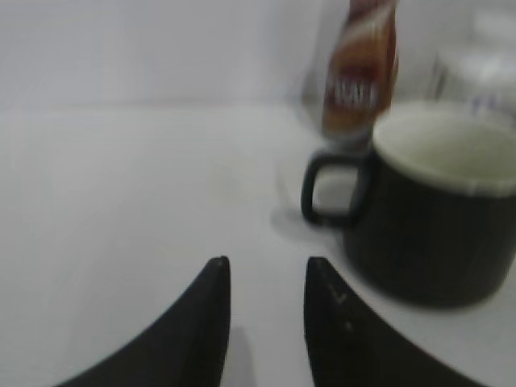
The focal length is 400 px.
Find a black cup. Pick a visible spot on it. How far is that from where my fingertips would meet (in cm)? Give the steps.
Where the fingertips would meet: pixel (267, 297), depth ≈ 12.0 cm
Black cup: pixel (429, 223), depth ≈ 17.5 cm
Ahead = object depth - fingertip depth = 17.5 - 12.0 = 5.5 cm
Right of the fingertips ≈ 7.3 cm
Down from the fingertips ≈ -1.6 cm
Straight-line distance = sqrt(ahead^2 + right^2 + down^2) = sqrt(5.5^2 + 7.3^2 + (-1.6)^2) = 9.3 cm
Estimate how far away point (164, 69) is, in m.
0.395
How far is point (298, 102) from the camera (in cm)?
42.3
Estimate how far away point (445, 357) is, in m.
0.188
